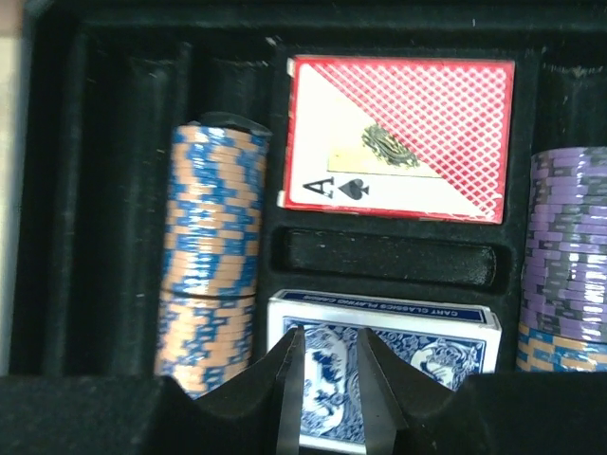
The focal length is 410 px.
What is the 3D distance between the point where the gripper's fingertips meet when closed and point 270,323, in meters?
0.033

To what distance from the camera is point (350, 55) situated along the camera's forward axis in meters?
0.172

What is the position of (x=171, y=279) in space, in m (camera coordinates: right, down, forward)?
(-0.053, 0.021, 0.170)

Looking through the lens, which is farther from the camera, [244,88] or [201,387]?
[244,88]

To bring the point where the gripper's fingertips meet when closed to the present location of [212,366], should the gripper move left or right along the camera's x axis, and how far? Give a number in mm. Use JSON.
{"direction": "left", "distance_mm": 46}

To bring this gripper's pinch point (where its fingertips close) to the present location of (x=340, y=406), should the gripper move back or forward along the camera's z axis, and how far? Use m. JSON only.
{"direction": "forward", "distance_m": 0.024}

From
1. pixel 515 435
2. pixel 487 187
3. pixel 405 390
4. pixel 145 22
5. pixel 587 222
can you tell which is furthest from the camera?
pixel 145 22

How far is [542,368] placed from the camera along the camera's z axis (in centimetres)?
14.3

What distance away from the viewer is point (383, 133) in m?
0.169

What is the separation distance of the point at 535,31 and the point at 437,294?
109 millimetres

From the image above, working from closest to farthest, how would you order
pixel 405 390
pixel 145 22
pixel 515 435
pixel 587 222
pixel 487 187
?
pixel 515 435 < pixel 405 390 < pixel 587 222 < pixel 487 187 < pixel 145 22

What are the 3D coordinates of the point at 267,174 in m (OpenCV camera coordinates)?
(-0.015, -0.023, 0.183)

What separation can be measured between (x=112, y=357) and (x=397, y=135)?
0.172 m

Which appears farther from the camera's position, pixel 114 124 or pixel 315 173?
pixel 114 124

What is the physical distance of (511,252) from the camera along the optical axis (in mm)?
160

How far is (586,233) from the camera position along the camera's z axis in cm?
13.5

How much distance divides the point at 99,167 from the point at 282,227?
0.311 ft

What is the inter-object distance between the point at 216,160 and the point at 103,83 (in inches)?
3.24

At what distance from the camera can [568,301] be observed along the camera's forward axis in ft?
0.450

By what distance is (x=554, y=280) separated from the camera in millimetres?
141

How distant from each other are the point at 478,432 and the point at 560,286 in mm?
126

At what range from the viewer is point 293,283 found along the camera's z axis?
0.599ft

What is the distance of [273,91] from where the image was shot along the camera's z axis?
0.601 ft

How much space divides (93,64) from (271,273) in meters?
0.127

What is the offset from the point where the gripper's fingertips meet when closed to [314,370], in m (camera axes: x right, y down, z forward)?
(-0.005, 0.021, 0.024)

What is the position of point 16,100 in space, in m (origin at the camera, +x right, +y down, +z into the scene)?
(-0.120, -0.053, 0.182)
